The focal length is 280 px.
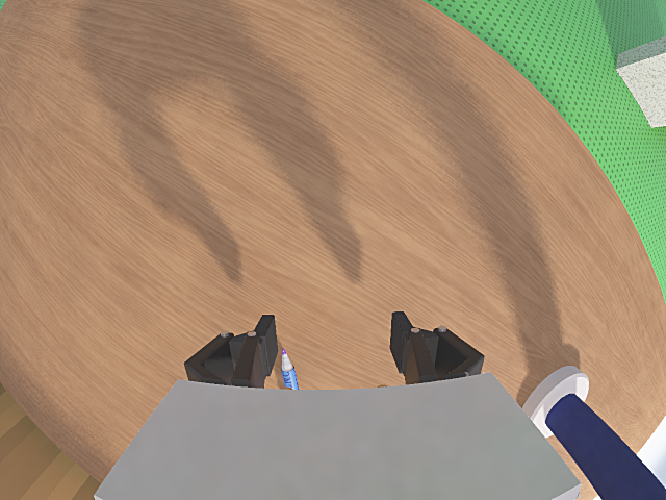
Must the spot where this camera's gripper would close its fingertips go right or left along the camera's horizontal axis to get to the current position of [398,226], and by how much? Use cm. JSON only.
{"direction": "right", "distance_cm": 4.1}

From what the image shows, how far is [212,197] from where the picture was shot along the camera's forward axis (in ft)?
0.571

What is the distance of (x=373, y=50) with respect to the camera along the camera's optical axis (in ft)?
0.513

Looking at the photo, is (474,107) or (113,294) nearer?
(474,107)

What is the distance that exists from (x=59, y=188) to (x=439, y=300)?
339 mm

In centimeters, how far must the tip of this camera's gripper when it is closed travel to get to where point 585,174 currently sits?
24.8

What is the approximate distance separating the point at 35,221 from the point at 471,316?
1.367 feet

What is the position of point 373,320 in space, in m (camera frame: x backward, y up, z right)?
(-0.190, -0.049, 0.028)

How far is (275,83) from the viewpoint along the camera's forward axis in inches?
6.33

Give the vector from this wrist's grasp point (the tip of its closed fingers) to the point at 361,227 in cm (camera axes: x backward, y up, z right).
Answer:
(-1.1, 6.5, 1.8)

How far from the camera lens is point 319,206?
0.176 metres

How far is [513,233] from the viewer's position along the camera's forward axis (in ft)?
0.590

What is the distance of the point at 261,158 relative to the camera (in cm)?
17.0

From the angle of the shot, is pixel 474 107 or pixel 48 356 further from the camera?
pixel 48 356

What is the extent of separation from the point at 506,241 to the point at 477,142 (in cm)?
7.4

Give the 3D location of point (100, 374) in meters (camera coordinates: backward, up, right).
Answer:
(-0.204, -0.129, -0.242)

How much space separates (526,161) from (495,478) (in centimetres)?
20.3

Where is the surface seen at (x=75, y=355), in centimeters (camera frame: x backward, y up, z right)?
(-20.1, -11.4, -27.9)

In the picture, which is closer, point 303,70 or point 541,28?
point 303,70

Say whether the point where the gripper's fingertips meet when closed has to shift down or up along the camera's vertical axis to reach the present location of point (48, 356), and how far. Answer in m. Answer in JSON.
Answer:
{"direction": "down", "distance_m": 0.081}

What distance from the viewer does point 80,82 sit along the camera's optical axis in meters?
0.151

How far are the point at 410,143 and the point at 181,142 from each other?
0.507 ft

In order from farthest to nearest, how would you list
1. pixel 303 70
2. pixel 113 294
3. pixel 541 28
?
pixel 541 28, pixel 113 294, pixel 303 70

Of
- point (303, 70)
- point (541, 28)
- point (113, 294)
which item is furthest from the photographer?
point (541, 28)

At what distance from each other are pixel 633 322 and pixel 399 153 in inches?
14.43

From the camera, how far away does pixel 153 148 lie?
0.167 m

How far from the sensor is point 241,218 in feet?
0.581
